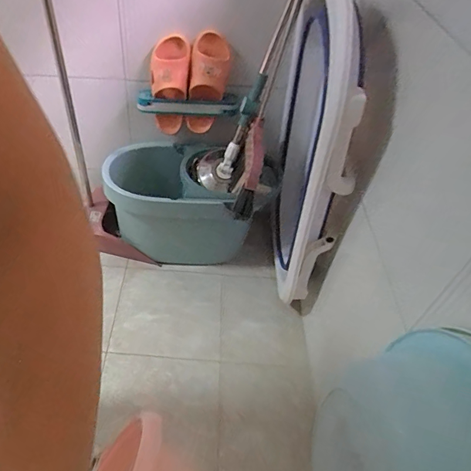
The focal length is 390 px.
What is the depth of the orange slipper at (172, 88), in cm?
106.1
